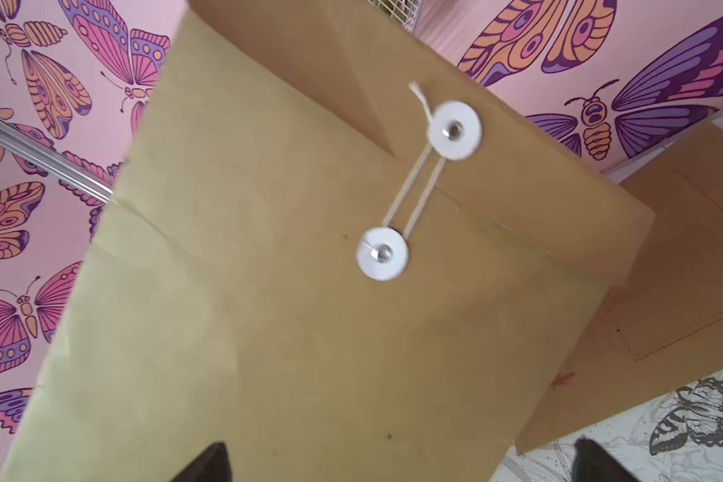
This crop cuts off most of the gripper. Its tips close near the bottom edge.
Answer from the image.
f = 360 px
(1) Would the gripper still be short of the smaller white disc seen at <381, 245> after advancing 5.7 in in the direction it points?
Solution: nope
